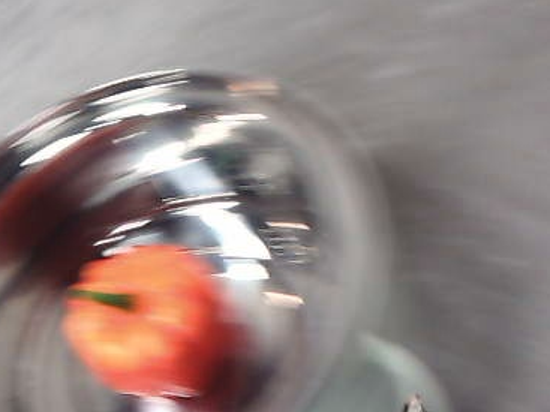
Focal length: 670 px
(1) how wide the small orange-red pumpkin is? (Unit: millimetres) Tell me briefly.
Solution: The small orange-red pumpkin is roughly 84 mm across.
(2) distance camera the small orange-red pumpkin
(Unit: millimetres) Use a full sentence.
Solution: The camera depth at the small orange-red pumpkin is 315 mm.
